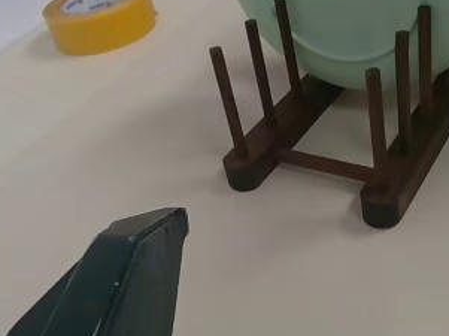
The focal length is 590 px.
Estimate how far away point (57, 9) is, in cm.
57.6
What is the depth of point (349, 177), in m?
0.353
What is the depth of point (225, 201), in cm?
36.6
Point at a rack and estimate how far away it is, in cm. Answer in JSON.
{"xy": [349, 123], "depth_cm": 41.0}
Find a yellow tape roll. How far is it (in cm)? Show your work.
Location: (100, 15)
Edges: (51, 33), (151, 0)
Apparent size = √((151 − 51)² + (33 − 0)²) = 105 px
Physical size ≈ 10.2 cm
Distance = focal length × physical size ÷ apparent size = 590 × 10.2 ÷ 105 = 57.3 cm
